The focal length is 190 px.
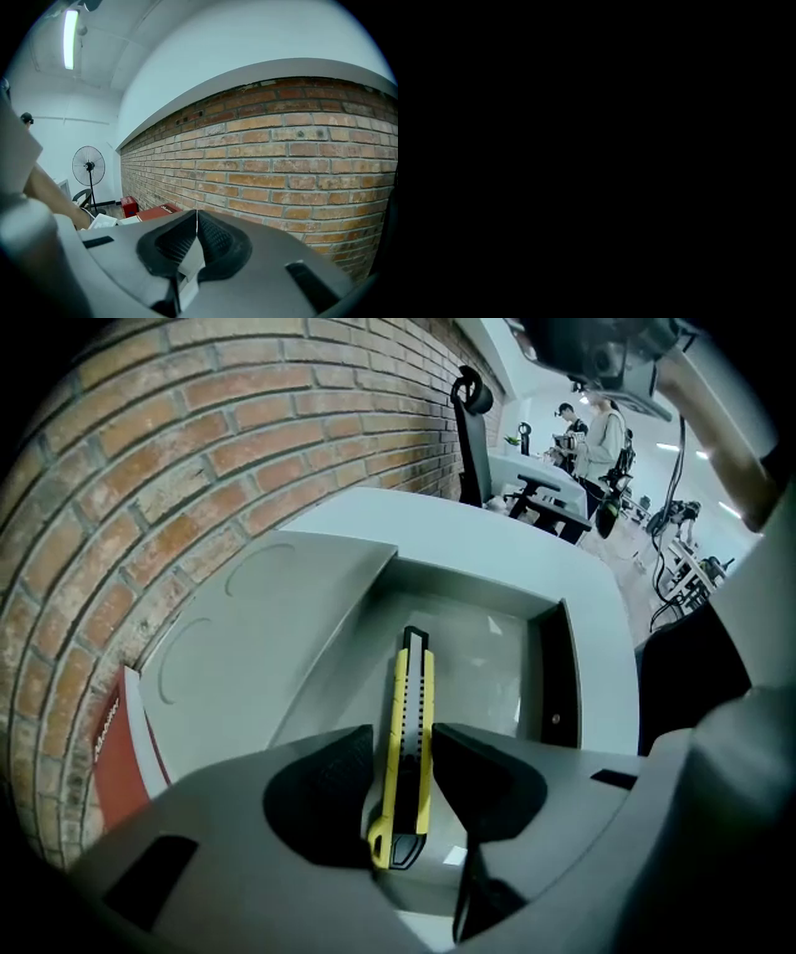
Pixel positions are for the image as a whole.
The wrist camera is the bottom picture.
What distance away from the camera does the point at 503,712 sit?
123 millimetres

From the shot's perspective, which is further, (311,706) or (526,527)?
(526,527)

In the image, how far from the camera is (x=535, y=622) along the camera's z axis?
6.37 inches

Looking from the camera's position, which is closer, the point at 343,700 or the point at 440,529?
the point at 343,700

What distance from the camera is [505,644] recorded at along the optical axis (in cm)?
15.3

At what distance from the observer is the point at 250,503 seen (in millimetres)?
225

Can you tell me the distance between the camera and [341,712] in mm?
127

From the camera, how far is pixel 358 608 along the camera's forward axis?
0.130 metres

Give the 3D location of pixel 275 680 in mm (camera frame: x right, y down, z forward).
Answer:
(-69, 25, 92)

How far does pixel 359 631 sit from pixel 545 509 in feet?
2.200

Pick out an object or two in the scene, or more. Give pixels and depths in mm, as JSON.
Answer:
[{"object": "yellow utility knife", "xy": [410, 691], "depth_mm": 108}, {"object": "open box", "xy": [486, 660], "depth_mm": 146}]

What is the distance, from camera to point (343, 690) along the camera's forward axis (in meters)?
0.135

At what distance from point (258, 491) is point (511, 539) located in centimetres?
42.2

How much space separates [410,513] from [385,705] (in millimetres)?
308

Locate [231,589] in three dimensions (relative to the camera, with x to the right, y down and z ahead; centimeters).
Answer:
(-15.6, -4.2, 13.6)

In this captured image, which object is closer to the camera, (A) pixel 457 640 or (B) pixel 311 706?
(B) pixel 311 706

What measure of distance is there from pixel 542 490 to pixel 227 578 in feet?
4.493

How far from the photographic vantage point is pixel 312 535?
175 millimetres
